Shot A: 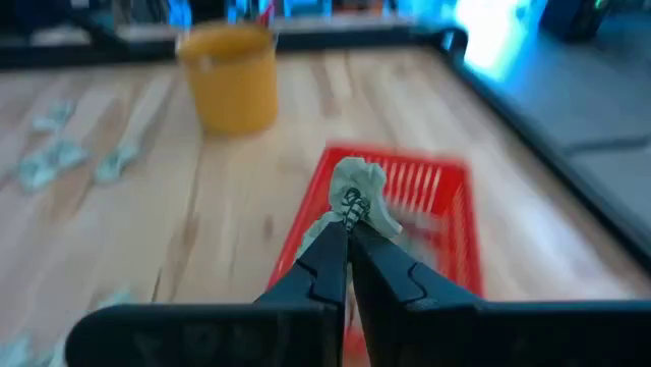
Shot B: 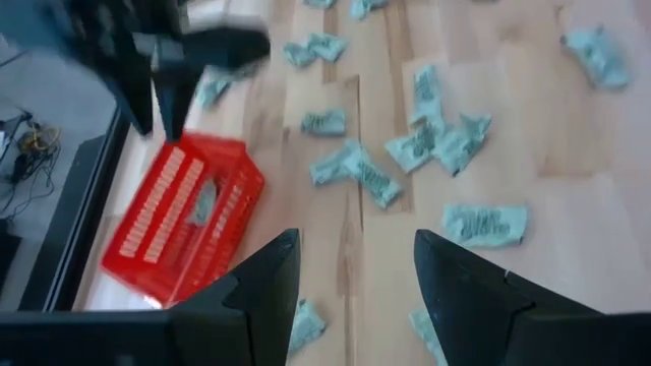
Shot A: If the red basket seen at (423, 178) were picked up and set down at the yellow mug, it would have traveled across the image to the left.
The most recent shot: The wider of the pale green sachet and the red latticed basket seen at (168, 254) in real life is the red latticed basket.
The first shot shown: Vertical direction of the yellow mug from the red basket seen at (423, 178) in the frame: up
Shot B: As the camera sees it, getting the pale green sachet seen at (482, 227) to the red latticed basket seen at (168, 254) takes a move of 278 millimeters to the left, 44 millimeters down and 117 millimeters forward.
